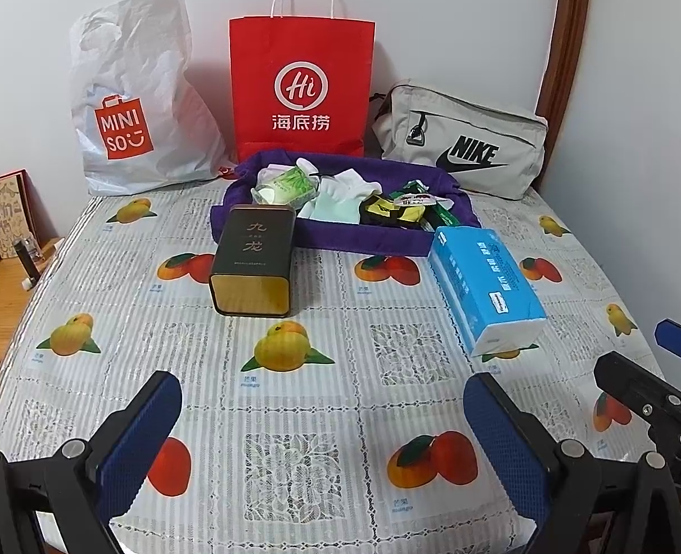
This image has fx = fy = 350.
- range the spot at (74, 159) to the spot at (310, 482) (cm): 78.0
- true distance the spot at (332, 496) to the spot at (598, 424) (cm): 30.4
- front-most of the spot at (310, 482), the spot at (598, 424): spot at (310, 482)
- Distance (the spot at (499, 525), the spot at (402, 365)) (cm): 18.7
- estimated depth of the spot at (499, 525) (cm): 21.6
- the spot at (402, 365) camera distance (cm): 33.2
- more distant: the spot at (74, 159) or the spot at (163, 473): spot at (74, 159)
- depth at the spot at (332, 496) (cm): 23.5
